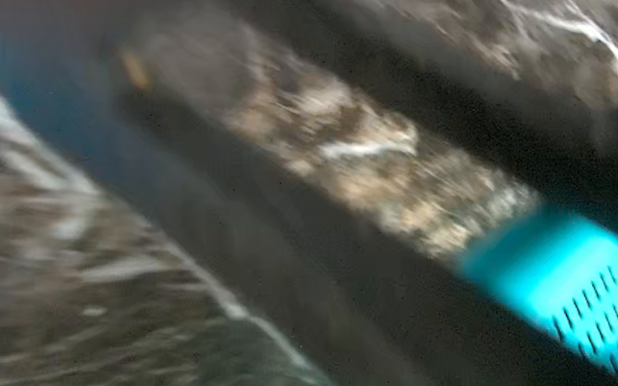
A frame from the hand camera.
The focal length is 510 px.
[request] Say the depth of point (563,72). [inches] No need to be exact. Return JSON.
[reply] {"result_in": 10}
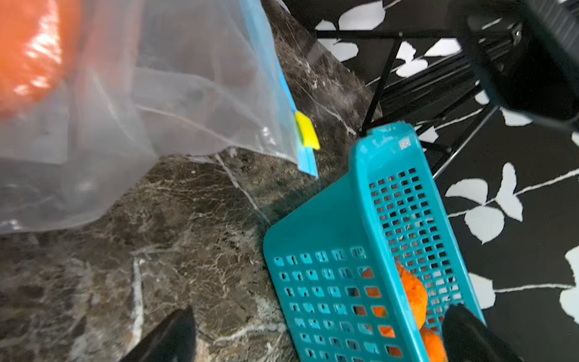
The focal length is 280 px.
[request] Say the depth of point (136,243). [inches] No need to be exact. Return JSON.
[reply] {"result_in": 6}
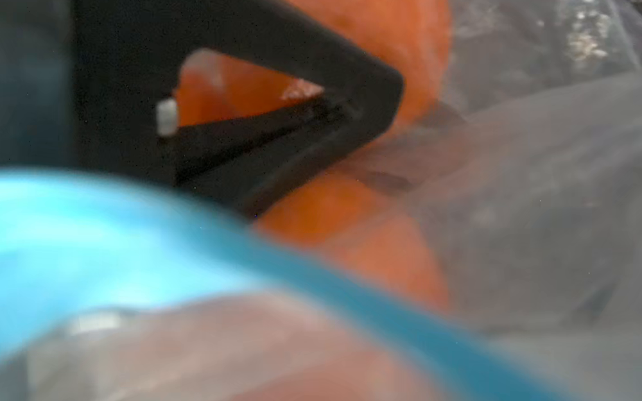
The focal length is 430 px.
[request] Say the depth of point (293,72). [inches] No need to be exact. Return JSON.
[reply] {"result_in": 3}
